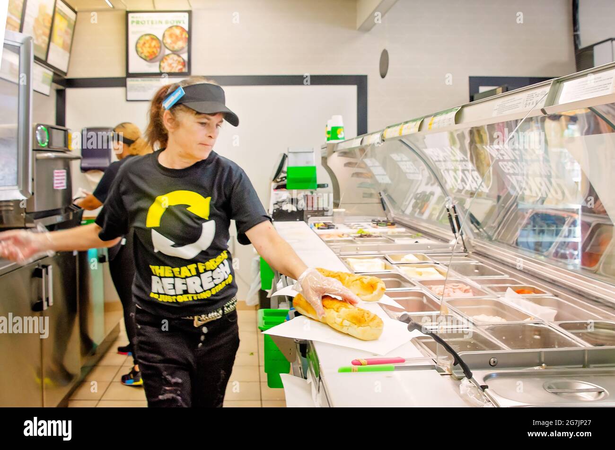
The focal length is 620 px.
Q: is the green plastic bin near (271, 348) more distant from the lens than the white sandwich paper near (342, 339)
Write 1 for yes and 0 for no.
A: 1
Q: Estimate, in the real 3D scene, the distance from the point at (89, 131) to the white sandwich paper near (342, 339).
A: 0.86 m.
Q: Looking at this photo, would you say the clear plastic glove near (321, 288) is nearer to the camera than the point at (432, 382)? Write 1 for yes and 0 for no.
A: 0
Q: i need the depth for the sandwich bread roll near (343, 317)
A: 1.51 m.
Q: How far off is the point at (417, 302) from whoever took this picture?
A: 1.86 m.
